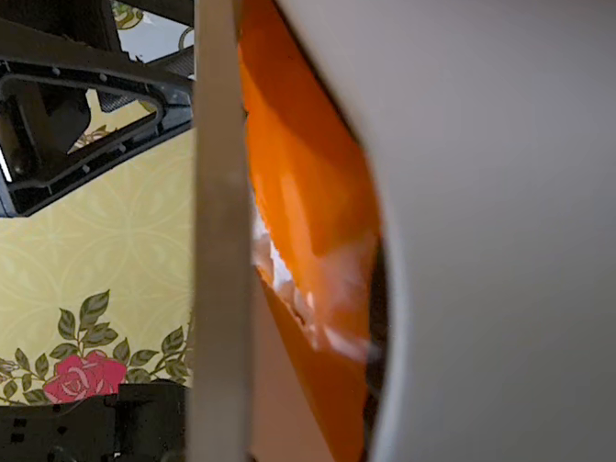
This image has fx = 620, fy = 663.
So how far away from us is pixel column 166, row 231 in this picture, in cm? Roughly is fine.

about 73 centimeters

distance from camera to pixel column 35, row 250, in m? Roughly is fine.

about 0.70 meters

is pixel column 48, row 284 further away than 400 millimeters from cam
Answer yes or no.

yes

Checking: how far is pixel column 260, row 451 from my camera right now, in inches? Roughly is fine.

about 5 inches

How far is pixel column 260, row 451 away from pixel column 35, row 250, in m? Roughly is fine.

about 0.66 meters

